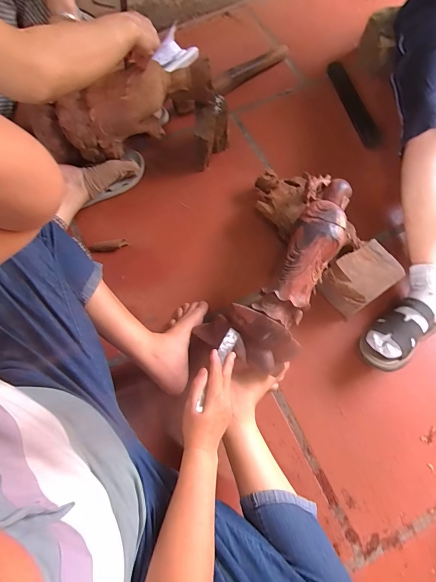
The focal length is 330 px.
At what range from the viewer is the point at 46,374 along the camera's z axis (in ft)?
1.577

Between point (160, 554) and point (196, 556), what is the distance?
0.042m

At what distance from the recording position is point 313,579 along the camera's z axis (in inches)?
16.25

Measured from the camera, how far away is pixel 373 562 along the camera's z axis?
577mm

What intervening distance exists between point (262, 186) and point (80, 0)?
0.813m

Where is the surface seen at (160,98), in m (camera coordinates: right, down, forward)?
(-0.124, -0.414, 0.706)

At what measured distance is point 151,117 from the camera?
2.368 feet

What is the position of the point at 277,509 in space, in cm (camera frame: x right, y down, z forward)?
(8.6, 31.2, 47.0)

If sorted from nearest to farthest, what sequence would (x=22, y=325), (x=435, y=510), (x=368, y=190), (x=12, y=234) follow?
(x=12, y=234)
(x=22, y=325)
(x=435, y=510)
(x=368, y=190)

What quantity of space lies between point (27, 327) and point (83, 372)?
0.345ft

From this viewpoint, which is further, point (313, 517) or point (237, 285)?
point (237, 285)

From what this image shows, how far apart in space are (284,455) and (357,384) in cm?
20.3

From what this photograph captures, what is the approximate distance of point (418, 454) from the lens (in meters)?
0.633

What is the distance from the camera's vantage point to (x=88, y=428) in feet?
1.336

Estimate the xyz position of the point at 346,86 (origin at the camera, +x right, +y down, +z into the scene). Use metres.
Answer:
(0.344, -0.548, 0.883)

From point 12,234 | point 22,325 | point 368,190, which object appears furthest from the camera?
point 368,190

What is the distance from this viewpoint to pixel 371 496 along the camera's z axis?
0.610 m

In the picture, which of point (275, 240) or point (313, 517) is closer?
point (313, 517)

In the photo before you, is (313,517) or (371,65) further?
(371,65)

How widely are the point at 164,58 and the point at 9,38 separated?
2.188 feet

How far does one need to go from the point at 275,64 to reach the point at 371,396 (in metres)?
0.946

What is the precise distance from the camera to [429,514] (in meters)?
0.603

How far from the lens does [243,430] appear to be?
55.2 centimetres
